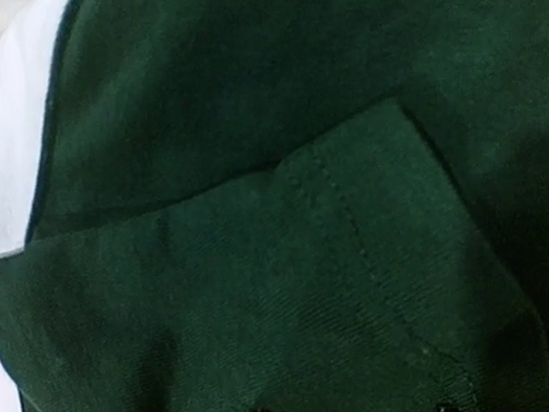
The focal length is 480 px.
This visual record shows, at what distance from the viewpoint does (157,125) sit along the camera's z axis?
0.408ft

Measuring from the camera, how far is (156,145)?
12.5 centimetres

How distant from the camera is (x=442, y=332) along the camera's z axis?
0.09m

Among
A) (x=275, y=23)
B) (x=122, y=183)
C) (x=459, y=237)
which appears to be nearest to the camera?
(x=459, y=237)

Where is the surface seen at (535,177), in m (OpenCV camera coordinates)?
(0.049, -0.005, 0.082)

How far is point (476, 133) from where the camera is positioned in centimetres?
8.9

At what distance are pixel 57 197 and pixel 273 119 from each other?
0.08m

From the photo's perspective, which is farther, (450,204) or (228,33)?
(228,33)

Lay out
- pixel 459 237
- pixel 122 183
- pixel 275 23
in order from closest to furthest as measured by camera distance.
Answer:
1. pixel 459 237
2. pixel 275 23
3. pixel 122 183

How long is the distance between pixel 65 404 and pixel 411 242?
11.3 cm

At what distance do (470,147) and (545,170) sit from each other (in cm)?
1.6

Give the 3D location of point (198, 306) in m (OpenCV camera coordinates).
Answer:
(-0.019, 0.024, 0.115)

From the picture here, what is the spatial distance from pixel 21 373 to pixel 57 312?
31 mm

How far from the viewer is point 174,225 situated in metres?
0.12

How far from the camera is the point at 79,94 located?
0.458 ft

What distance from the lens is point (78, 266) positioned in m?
0.14

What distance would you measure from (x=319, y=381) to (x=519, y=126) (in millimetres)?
67

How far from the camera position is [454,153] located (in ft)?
0.30

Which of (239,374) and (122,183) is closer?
(239,374)

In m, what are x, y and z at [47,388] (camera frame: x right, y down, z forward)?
(-0.074, 0.058, 0.136)

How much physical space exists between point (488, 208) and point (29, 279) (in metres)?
0.14

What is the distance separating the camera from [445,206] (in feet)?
0.30

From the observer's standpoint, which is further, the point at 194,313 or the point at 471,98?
the point at 194,313
